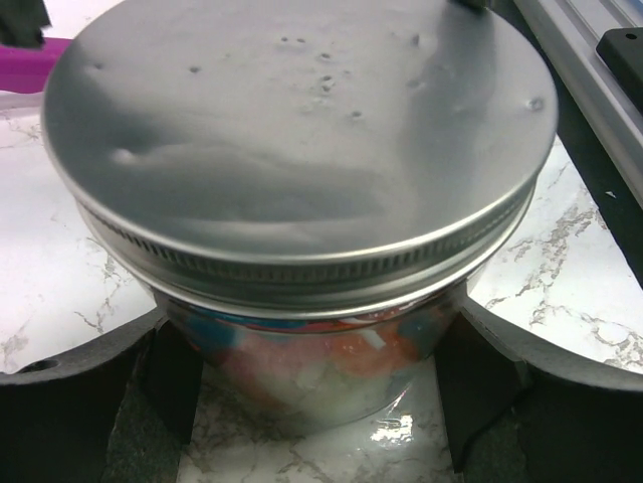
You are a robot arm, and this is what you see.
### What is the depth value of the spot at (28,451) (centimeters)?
~5.9 cm

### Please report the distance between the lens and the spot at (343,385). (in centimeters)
~8.2 cm

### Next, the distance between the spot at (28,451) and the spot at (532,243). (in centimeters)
~17.2 cm

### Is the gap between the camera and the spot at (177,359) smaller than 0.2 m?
yes

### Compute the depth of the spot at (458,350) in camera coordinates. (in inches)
~4.7 in

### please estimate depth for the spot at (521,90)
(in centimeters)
~6.1 cm

